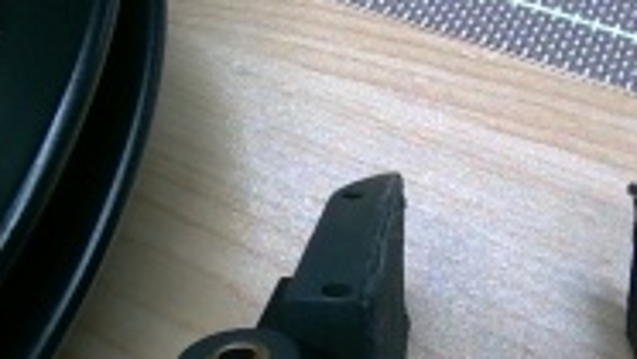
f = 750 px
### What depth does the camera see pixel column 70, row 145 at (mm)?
It's about 89 millimeters away.

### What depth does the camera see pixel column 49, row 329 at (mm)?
It's about 87 millimeters away.

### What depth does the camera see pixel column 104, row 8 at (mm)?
It's about 99 millimeters away.

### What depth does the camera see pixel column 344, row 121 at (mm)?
It's about 133 millimeters away.

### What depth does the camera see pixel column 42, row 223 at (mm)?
It's about 94 millimeters away.

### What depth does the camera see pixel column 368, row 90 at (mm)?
It's about 136 millimeters away.

